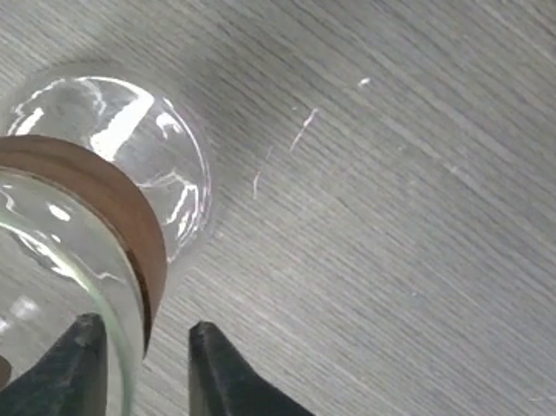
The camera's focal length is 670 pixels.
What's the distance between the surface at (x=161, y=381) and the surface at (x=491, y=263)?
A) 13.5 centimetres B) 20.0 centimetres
A
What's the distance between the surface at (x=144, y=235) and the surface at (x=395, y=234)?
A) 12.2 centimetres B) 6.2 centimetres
A
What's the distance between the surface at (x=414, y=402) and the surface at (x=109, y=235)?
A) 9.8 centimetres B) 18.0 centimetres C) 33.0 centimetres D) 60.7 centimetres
B
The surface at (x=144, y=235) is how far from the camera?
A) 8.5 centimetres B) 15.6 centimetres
B
